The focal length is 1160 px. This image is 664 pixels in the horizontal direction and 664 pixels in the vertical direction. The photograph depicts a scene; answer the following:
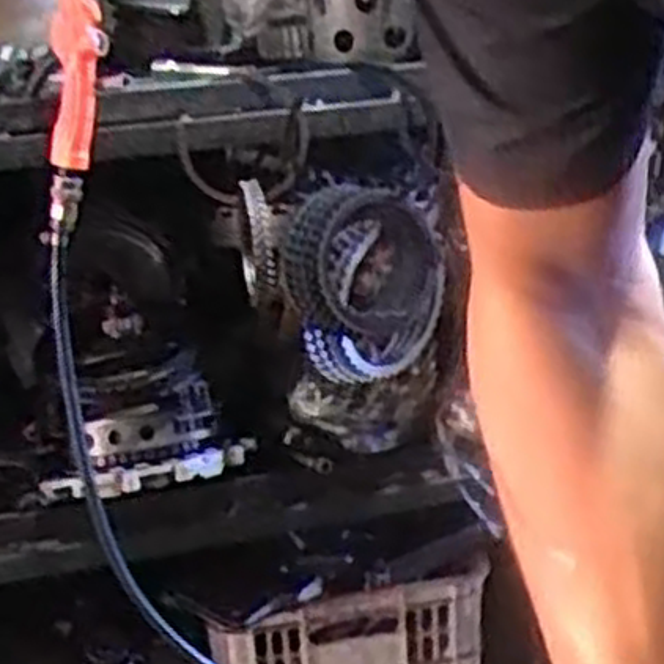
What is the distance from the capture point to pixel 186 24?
1.531 meters

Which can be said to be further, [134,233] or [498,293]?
[134,233]

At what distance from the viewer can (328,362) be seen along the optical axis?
3.723ft

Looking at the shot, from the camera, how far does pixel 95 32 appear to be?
104.0cm

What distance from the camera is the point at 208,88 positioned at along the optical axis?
1.125 m

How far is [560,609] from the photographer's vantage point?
47.8 centimetres

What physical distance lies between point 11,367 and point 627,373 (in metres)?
0.899

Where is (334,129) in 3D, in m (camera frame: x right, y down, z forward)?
(0.002, -0.197, 1.149)

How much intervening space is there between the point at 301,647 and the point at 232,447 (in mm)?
310

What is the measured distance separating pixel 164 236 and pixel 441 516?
0.459 meters

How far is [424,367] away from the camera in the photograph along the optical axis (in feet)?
4.068

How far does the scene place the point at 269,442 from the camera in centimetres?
122.0

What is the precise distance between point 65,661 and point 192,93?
0.672 meters

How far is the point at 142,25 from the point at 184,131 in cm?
48.0

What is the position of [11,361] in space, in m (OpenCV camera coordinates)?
(-0.344, 0.032, 1.251)

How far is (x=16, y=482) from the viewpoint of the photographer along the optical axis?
117.6 cm

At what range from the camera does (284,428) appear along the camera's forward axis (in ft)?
3.979

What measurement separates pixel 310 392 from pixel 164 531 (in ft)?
0.680

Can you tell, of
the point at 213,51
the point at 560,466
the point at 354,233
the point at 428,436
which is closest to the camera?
the point at 560,466

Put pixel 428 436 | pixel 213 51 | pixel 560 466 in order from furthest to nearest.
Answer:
pixel 213 51, pixel 428 436, pixel 560 466

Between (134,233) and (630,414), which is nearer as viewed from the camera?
(630,414)

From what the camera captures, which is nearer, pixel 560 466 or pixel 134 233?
pixel 560 466

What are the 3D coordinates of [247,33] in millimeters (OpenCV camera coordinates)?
(-108, -381, 1509)
